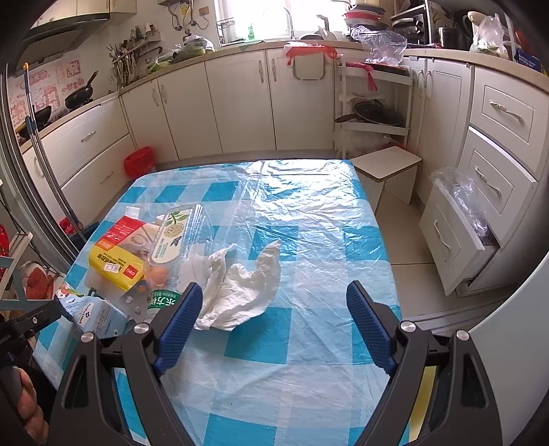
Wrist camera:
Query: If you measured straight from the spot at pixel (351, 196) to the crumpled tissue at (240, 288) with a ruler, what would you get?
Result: 0.210 m
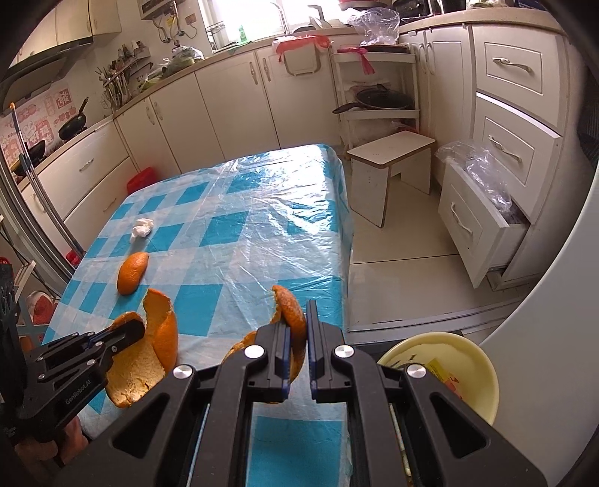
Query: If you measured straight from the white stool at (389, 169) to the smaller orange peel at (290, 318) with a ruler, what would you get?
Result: 0.707 m
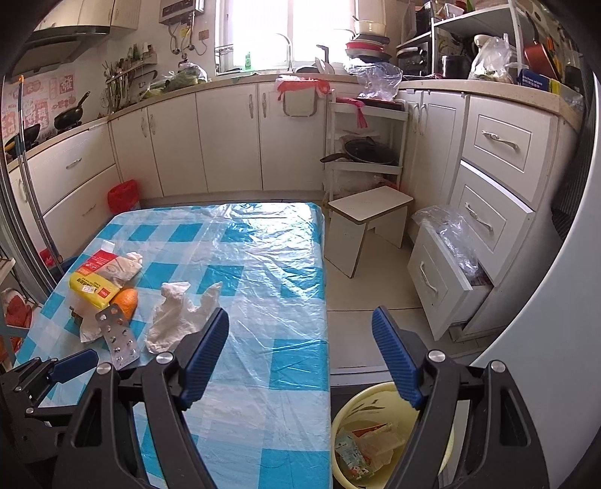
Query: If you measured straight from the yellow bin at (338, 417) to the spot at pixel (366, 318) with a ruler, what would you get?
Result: 0.484 m
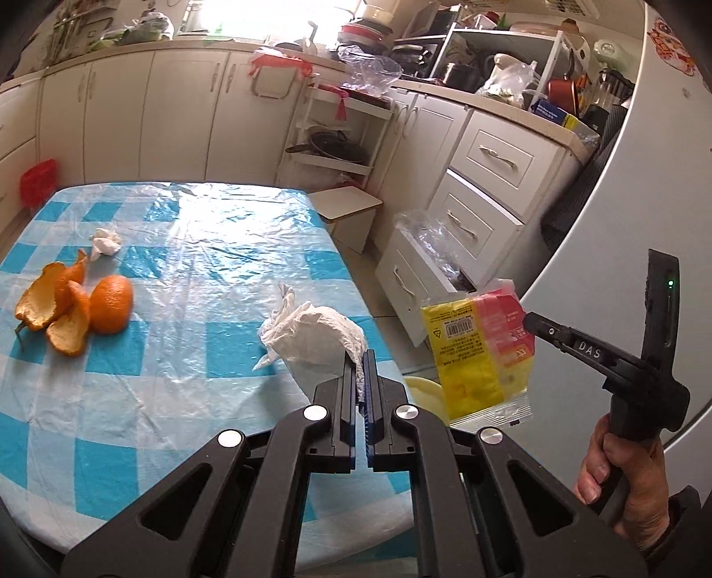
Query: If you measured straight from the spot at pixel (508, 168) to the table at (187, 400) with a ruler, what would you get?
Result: 0.757 m
